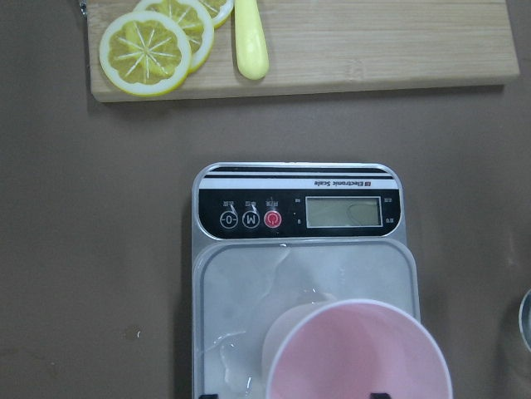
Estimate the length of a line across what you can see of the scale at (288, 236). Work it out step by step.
Actual size: about 14.2 cm
Edge pixels: (193, 281), (416, 278)
Apparent size = sqrt((416 - 193)^2 + (281 - 278)^2) = 223 px
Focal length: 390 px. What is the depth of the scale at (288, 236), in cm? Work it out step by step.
Depth = focal length * actual size / apparent size = 390 * 14.2 / 223 = 24.8 cm
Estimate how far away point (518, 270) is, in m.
0.303
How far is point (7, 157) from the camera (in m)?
0.255
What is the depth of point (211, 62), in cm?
26.8
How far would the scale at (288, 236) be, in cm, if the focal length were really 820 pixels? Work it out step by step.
Depth = focal length * actual size / apparent size = 820 * 14.2 / 223 = 52.2 cm
